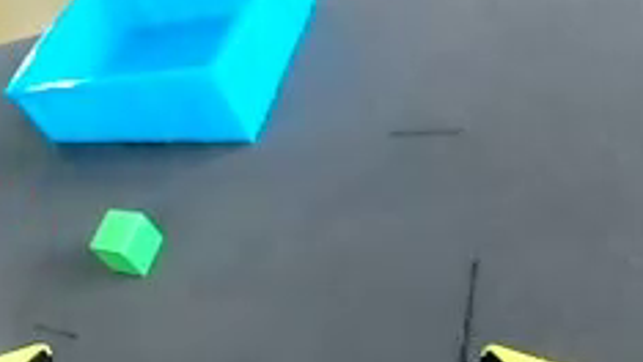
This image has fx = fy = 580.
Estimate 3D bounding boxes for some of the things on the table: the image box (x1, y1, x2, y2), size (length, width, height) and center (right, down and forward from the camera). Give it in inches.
1. green cube: [91, 208, 162, 277], [1.4, 1.3, 1.1], [-4.8, 1.7, 14.2] in

